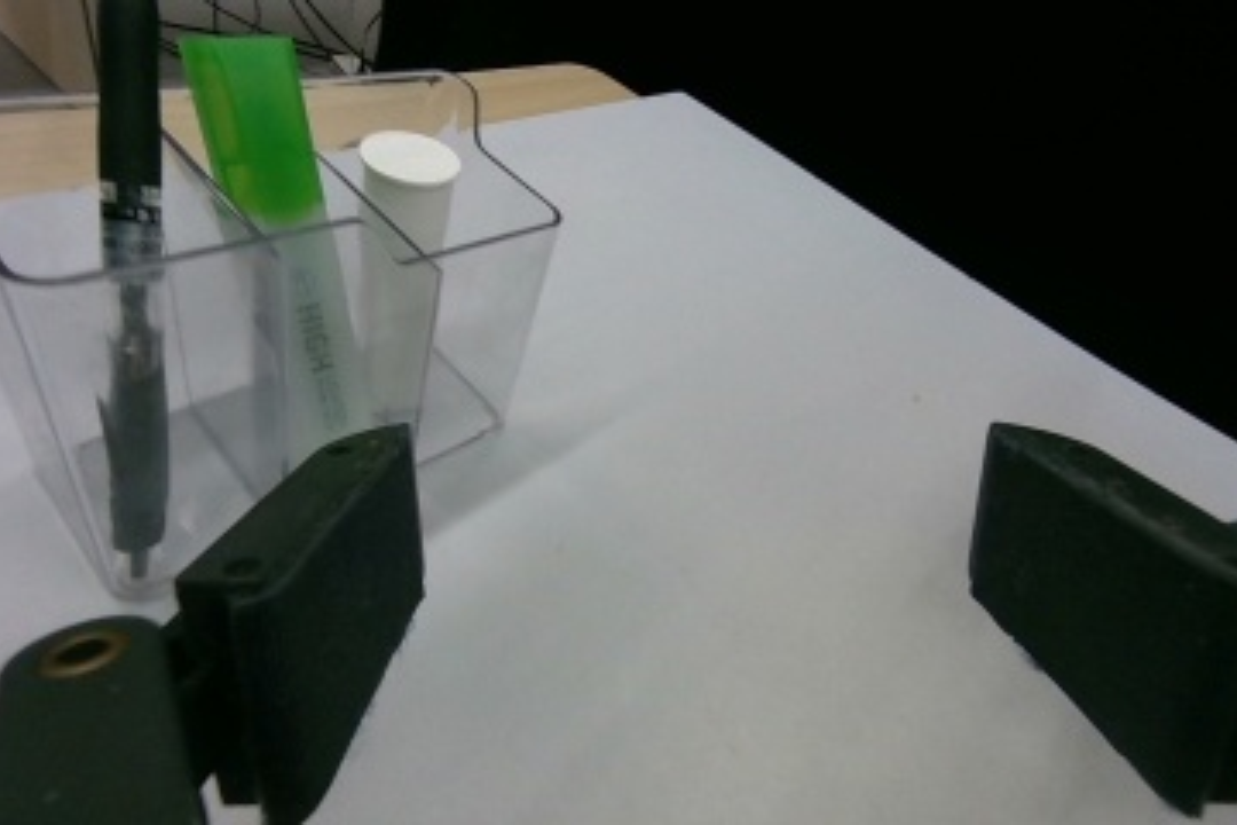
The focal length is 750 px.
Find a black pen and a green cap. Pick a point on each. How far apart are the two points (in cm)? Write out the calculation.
Black pen: at (132, 135), depth: about 15.9 cm
Green cap: at (242, 67), depth: about 16.8 cm
Gap in the image plane: about 2.7 cm
Depth gap = 16.8 - 15.9 = 0.9 cm
Straight-line distance = sqrt(gap in the image plane^2 + depth gap^2) = sqrt(2.7^2 + 0.9^2) = 2.8 cm
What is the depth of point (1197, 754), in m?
0.07
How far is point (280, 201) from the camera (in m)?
0.18
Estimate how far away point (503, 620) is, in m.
0.21
